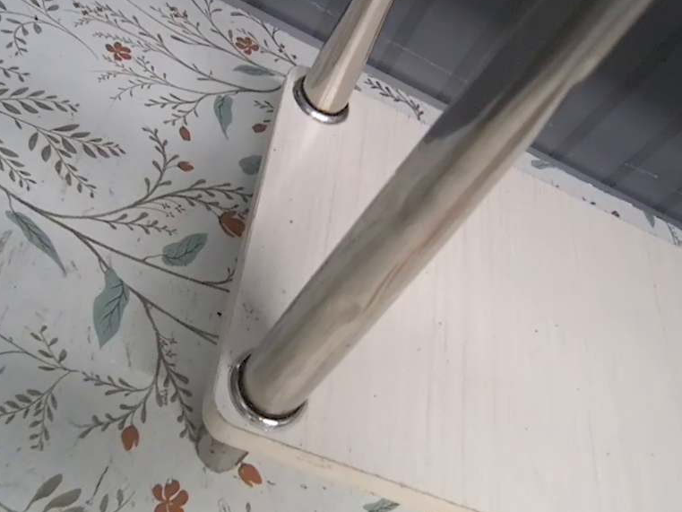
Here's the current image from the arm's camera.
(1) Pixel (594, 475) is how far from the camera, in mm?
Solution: 274 mm
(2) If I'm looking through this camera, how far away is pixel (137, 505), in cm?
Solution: 23.5 cm
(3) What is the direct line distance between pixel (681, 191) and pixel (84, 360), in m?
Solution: 0.531 m
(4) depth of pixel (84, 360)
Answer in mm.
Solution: 258 mm
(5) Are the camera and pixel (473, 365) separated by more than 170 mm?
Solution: yes
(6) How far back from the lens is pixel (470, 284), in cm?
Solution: 30.2 cm
